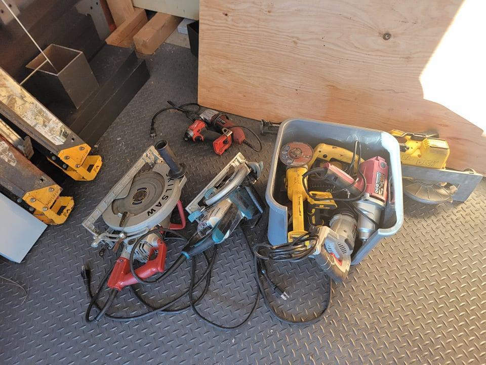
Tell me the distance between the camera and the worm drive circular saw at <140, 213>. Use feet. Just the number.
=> 4.4
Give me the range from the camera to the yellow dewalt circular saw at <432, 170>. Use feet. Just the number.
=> 4.6
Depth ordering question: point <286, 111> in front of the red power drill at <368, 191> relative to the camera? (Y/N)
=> N
